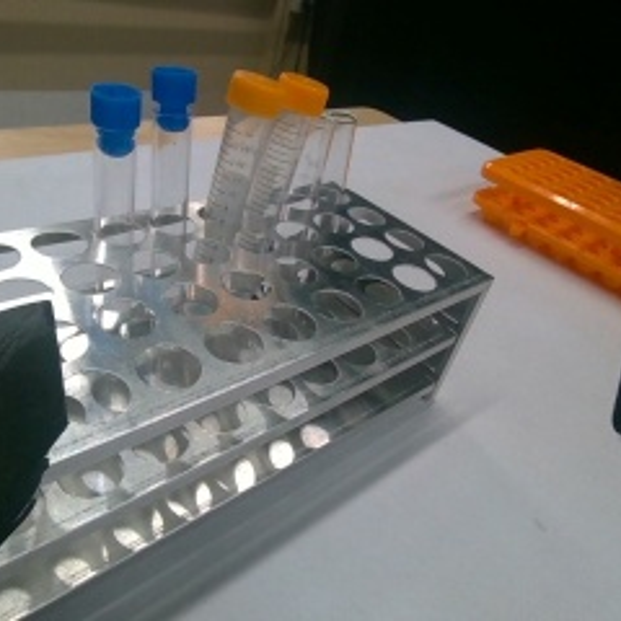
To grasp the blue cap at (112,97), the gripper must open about 14 mm.
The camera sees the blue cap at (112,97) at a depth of 170 mm.
